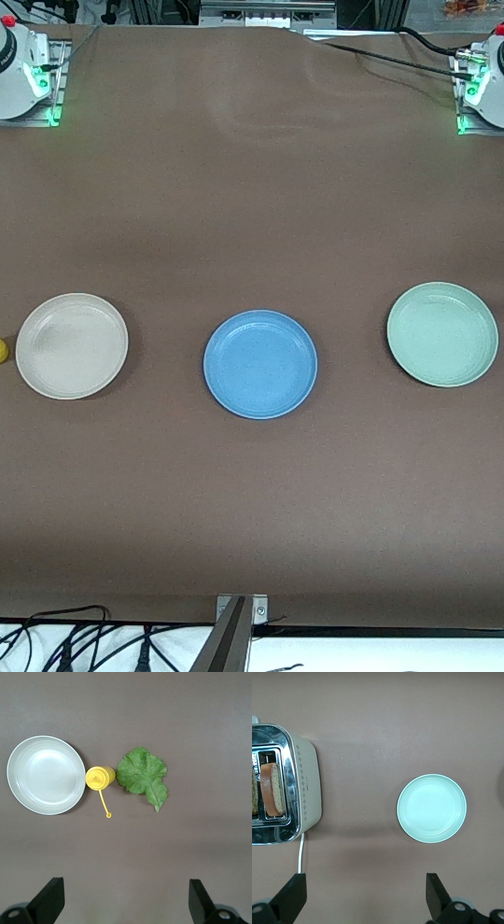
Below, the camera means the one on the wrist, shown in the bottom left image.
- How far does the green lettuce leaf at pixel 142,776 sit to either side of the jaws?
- Right: 15mm
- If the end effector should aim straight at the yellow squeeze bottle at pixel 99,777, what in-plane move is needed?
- Left: 69mm, up: 85mm
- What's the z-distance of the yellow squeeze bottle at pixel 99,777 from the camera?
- About 414mm
